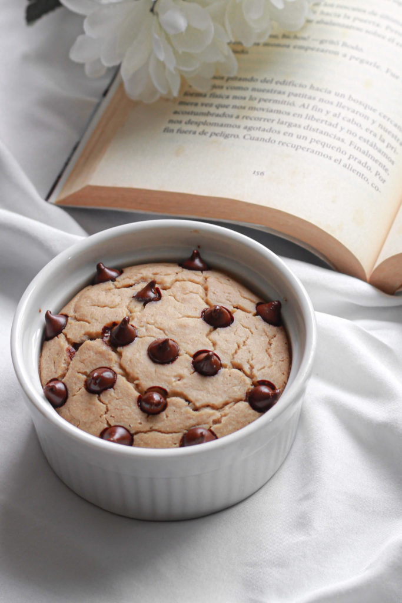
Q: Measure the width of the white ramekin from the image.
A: The width of the white ramekin is 0.098 meters.
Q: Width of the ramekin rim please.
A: The estimated width of the ramekin rim is 0.097 meters.
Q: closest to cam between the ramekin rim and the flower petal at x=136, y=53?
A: Of the ramekin rim and the flower petal at x=136, y=53, the camera is closer to the ramekin rim.
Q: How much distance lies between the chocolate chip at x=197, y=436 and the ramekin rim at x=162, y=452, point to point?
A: Measured point to point, the chocolate chip at x=197, y=436 and the ramekin rim at x=162, y=452 are 0.013 meters apart.
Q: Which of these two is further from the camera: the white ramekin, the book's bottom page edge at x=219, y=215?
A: Between the white ramekin and the book's bottom page edge at x=219, y=215, the object deeper in the scene is the book's bottom page edge.
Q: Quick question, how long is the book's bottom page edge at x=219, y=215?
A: Tip to tip, the book's bottom page edge at x=219, y=215 measures about 0.125 meters.
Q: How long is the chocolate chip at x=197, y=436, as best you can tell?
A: The longest measurement of the chocolate chip at x=197, y=436 is around 0.011 meters.
